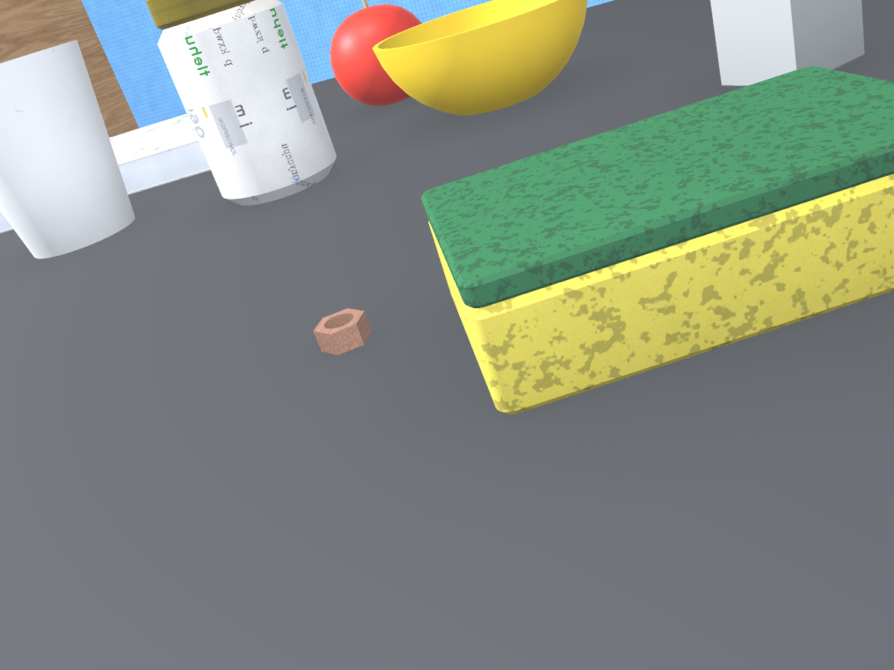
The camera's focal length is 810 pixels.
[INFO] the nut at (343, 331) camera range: 22 cm
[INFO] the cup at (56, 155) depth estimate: 40 cm
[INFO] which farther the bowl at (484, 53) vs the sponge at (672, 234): The bowl
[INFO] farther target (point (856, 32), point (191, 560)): Point (856, 32)
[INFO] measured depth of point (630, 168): 18 cm
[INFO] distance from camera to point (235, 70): 36 cm
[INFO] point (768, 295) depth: 16 cm
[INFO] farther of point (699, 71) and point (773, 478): Point (699, 71)
